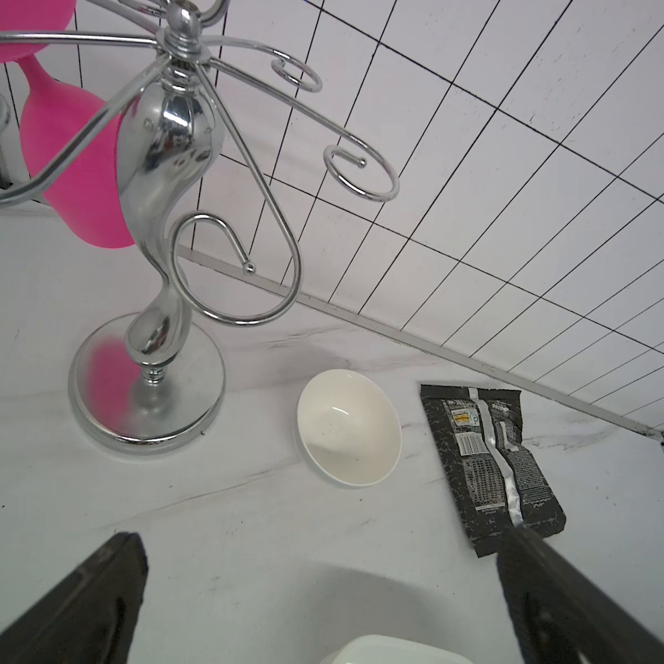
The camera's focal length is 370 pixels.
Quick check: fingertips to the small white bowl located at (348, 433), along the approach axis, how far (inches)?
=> 10.9
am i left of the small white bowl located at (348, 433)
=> Yes.
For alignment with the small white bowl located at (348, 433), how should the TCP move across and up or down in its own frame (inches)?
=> 1.7 to the right; 8.1 down
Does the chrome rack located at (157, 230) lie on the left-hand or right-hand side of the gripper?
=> left
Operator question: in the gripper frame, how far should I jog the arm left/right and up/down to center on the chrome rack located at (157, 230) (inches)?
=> 3.7 to the left; 1.5 up
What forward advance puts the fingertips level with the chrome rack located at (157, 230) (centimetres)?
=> 17.0
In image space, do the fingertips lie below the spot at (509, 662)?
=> No.
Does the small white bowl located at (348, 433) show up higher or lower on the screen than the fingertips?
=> Higher.
